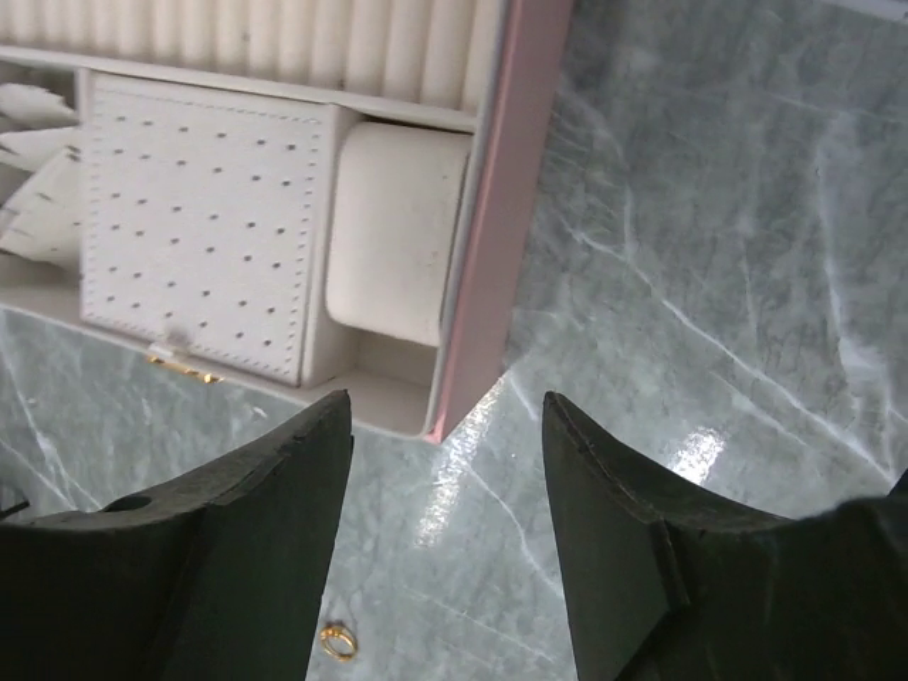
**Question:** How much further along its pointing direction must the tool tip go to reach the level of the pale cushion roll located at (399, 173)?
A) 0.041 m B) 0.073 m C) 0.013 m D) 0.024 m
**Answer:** B)

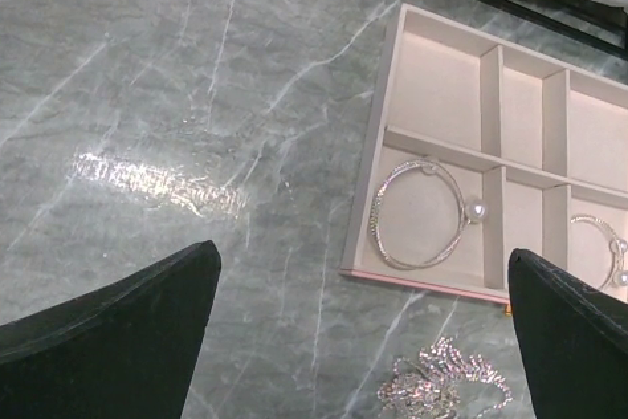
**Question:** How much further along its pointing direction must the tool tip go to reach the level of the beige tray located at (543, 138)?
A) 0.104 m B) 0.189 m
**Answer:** B)

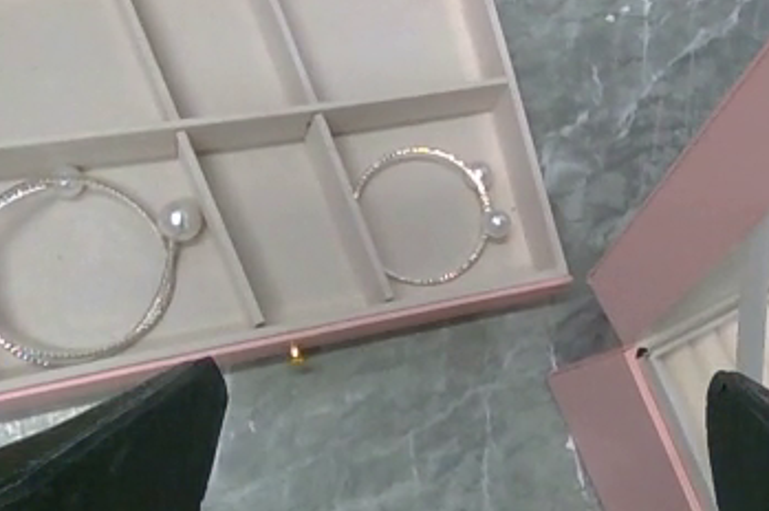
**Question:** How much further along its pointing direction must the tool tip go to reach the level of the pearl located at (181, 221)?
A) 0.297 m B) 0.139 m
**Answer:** B)

